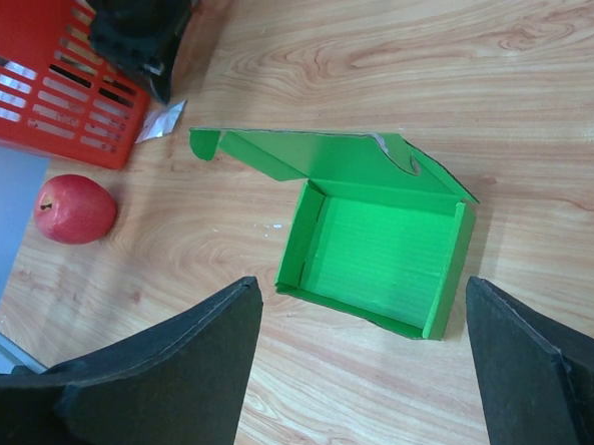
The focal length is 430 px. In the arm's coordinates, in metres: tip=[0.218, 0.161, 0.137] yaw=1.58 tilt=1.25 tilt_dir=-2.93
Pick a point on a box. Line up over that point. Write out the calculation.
Box: pixel (386, 215)
Spot straight below the gripper: (468, 326)
Gap right in the image ≈ -0.052 m
Gap up in the image ≈ 0.079 m
Image right, in the arm's axes = (cos(yaw), sin(yaw)) = (cos(1.58), sin(1.58)) = (-0.009, 1.000)
Image up, in the arm's axes = (-sin(yaw), cos(yaw)) = (-1.000, -0.009)
Move = gap right × image right + gap up × image up = -0.052 × (-0.009, 1.000) + 0.079 × (-1.000, -0.009) = (-0.079, -0.053) m
New position = tip + move = (0.218, 0.161) + (-0.079, -0.053) = (0.139, 0.108) m
Length of the move = √((-0.079)² + (-0.053)²) = 0.095 m
Lined up before moving (within 0.02 m)? 0.095 ≥ 0.02, so no
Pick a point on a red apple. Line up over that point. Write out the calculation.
Red apple: pixel (75, 204)
Spot straight below the gripper: (468, 326)
Gap right in the image ≈ -0.404 m
Gap up in the image ≈ 0.150 m
Image right, in the arm's axes = (cos(yaw), sin(yaw)) = (cos(1.58), sin(1.58)) = (-0.009, 1.000)
Image up, in the arm's axes = (-sin(yaw), cos(yaw)) = (-1.000, -0.009)
Move = gap right × image right + gap up × image up = -0.404 × (-0.009, 1.000) + 0.150 × (-1.000, -0.009) = (-0.146, -0.405) m
New position = tip + move = (0.218, 0.161) + (-0.146, -0.405) = (0.072, -0.244) m
Length of the move = √((-0.146)² + (-0.405)²) = 0.431 m
Lined up before moving (within 0.02 m)? 0.431 ≥ 0.02, so no
